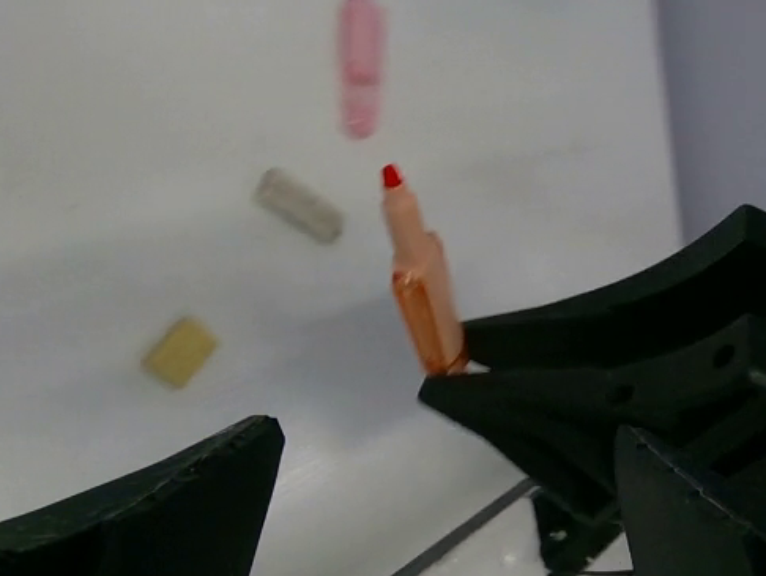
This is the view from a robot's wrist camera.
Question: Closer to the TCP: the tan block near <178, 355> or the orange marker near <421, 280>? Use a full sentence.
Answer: Considering the tan block near <178, 355> and the orange marker near <421, 280>, the one nearest the gripper tips turns out to be the orange marker.

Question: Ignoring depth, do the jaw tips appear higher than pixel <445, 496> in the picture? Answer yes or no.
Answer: Yes.

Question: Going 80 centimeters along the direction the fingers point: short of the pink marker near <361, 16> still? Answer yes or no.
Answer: no

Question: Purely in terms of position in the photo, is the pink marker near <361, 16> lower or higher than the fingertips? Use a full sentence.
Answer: In the photo, the pink marker near <361, 16> appears higher than the fingertips.

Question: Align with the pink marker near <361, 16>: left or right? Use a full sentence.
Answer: Relative to my fingers, the pink marker near <361, 16> is on my left.

